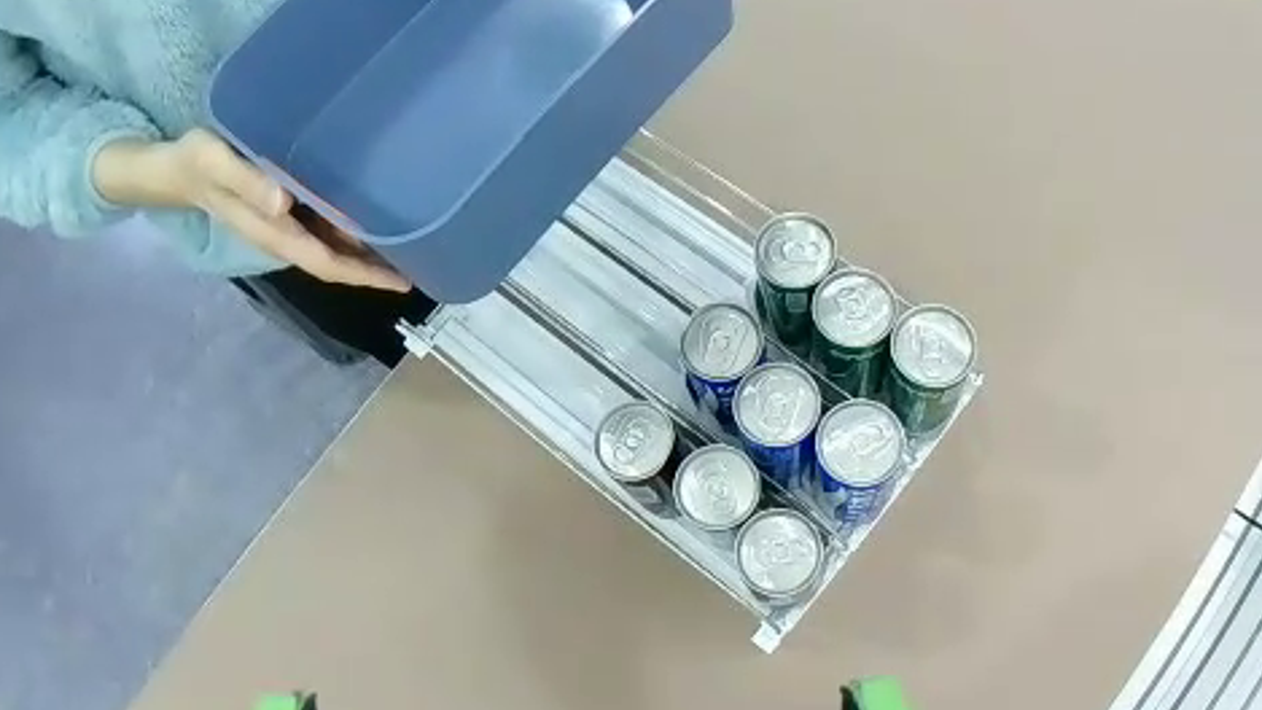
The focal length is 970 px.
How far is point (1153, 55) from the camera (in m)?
0.701
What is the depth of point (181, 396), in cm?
189.2
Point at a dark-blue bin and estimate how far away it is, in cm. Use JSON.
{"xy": [466, 60], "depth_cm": 57.9}
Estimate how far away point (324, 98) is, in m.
0.574
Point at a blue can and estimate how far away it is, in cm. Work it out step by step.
Position in the image: (862, 442)
Endpoints: (816, 462), (902, 462)
Size in pixels = 902 − 816 = 86 px
Actual size ≈ 5.0 cm
Depth = focal length × actual size ÷ size in pixels = 970 × 5.0 ÷ 86 = 56.4 cm
